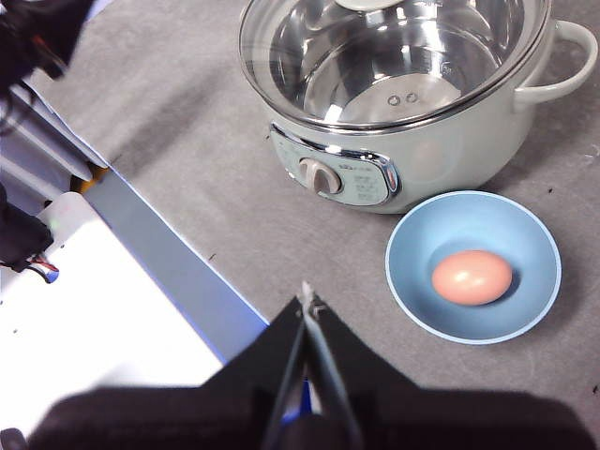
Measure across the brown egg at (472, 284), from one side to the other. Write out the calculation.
Actual span ~ 4.2 cm
Edges: (472, 250), (472, 305)
Apparent span = 305 - 250 = 55 px
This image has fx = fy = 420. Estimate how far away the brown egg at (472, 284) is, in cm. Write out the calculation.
Depth = focal length * actual span / apparent span = 420 * 4.2 / 55 = 32.1 cm
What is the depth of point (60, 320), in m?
0.472
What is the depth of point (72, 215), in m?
0.545
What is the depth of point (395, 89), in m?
0.450
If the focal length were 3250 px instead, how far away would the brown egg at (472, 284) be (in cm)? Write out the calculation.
Depth = focal length * actual span / apparent span = 3250 * 4.2 / 55 = 248.2 cm
